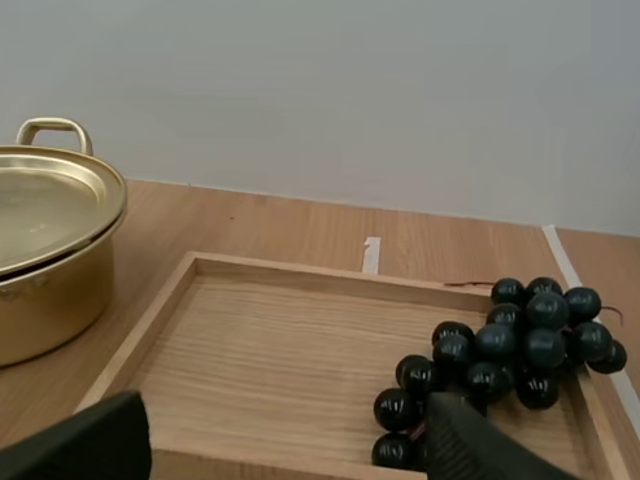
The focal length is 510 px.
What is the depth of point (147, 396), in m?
0.269
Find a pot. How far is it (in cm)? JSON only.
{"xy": [22, 214], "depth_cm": 28.6}
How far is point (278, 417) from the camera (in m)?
0.266
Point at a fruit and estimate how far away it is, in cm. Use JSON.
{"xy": [395, 408], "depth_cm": 23.9}
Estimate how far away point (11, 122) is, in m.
0.480
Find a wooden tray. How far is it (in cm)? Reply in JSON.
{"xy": [258, 362], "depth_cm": 29.7}
